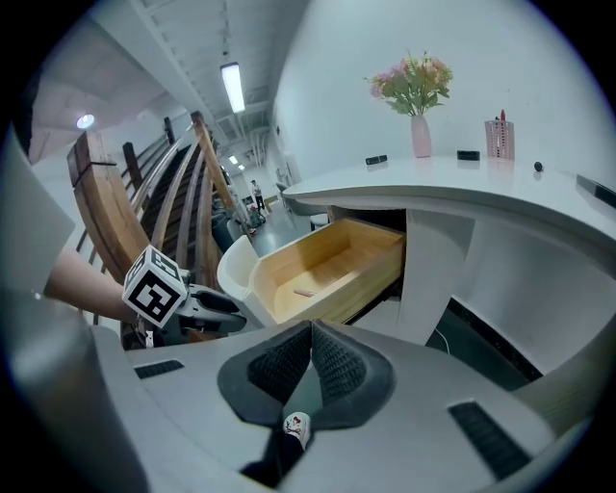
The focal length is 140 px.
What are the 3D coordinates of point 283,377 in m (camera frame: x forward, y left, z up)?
(0.069, 0.016, -0.079)

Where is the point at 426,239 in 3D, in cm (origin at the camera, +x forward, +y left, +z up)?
(22.3, -21.1, 1.4)

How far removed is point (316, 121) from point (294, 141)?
3.104ft

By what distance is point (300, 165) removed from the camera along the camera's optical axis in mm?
2198

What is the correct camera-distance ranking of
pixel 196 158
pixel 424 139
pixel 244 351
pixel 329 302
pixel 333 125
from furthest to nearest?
pixel 196 158, pixel 333 125, pixel 424 139, pixel 329 302, pixel 244 351

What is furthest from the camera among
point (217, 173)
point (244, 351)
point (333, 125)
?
point (217, 173)

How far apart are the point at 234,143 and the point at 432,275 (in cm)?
519.5

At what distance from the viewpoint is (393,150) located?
0.626 meters

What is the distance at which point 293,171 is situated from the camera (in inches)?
113.22

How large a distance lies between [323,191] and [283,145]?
328.8 centimetres

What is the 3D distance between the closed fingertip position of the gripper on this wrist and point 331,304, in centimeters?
12.1

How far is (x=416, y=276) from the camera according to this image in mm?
270

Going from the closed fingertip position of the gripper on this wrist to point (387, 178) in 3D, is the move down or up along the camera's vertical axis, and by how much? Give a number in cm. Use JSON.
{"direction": "up", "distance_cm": 12.7}

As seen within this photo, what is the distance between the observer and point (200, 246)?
115.0 cm

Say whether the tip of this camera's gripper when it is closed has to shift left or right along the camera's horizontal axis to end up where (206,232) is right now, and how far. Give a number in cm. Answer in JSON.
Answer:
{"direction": "left", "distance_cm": 108.6}

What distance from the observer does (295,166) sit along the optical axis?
2455 millimetres

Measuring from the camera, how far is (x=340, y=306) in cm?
22.7

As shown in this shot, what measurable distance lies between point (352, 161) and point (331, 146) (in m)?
0.325

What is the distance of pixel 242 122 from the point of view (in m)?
2.694

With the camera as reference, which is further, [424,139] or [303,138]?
[303,138]

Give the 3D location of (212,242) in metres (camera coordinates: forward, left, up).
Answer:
(1.410, 1.061, 0.052)

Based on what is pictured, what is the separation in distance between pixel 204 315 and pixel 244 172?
15.830 feet

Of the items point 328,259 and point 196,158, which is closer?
point 328,259

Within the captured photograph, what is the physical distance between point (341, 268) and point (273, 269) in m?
0.188

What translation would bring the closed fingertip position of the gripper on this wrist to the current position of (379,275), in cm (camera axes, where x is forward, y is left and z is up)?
(14.4, -13.4, 0.0)

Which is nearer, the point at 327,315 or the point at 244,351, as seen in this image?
the point at 244,351

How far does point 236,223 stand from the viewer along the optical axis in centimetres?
193.7
